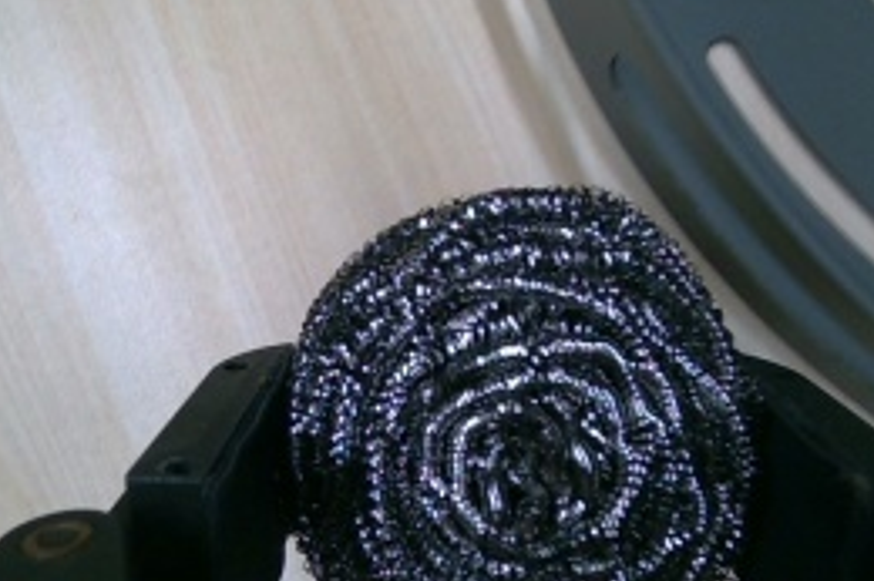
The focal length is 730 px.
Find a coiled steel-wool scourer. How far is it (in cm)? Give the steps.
Location: (522, 458)
Endpoints: (292, 452), (746, 427)
Size in the image = √((746 - 292)² + (452 - 427)²) = 455 px
Physical size ≈ 4.4 cm
Depth = focal length × physical size / size in the image = 730 × 4.4 / 455 = 7.1 cm
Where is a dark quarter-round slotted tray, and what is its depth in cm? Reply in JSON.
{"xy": [868, 95], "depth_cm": 16.5}
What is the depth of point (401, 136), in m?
0.169
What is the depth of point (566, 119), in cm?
16.7
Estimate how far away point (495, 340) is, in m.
0.069
